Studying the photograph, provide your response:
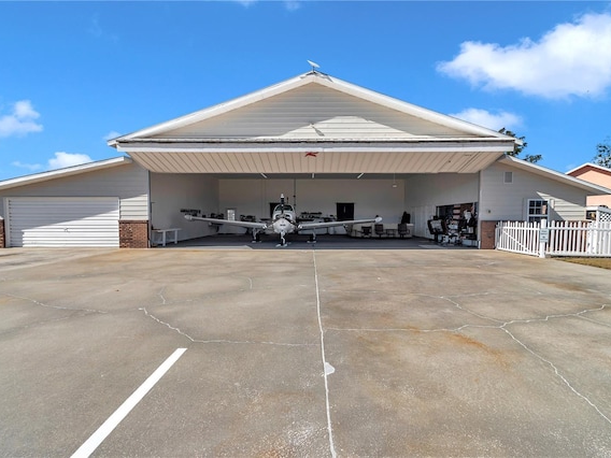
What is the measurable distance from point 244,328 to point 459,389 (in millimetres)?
2760

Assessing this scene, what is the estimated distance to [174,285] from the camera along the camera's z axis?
278 inches

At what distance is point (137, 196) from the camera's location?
48.2ft

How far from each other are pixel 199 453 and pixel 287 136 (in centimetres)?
1310

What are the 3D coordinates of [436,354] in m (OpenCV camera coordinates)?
(1.52, 1.46, 3.54)

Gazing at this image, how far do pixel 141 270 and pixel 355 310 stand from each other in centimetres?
691

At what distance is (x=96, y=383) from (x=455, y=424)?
325cm

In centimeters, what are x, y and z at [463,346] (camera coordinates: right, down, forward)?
(193, 144, 373)

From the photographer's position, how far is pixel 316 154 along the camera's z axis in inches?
541

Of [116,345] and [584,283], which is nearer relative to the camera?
[116,345]

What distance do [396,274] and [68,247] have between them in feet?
50.6

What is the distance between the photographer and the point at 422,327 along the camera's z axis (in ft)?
14.4

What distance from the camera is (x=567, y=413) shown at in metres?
2.50

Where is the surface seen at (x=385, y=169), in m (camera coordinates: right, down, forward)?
(4.02, -3.01, 15.28)

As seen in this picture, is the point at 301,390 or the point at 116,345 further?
the point at 116,345

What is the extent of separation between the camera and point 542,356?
349 cm

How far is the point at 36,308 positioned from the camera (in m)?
5.35

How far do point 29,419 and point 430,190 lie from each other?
2180 cm

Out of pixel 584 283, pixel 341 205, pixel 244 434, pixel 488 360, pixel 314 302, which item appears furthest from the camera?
pixel 341 205

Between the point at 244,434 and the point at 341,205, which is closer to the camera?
the point at 244,434

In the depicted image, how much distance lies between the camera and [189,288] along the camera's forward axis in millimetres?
6735

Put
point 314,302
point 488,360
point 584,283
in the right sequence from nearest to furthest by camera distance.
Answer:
1. point 488,360
2. point 314,302
3. point 584,283

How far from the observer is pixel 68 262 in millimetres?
10408
